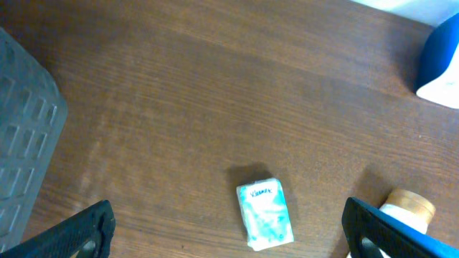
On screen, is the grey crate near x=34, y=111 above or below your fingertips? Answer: Above.
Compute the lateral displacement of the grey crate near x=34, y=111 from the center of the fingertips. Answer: Left: 18.5 cm.
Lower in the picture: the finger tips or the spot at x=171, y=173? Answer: The finger tips.
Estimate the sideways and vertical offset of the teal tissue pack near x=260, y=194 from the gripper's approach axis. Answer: Right: 3.6 cm / down: 12.1 cm.
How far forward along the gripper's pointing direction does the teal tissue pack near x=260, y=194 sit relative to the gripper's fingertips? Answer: 14.6 cm.
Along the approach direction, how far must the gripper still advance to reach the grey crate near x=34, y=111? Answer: 13.2 cm.
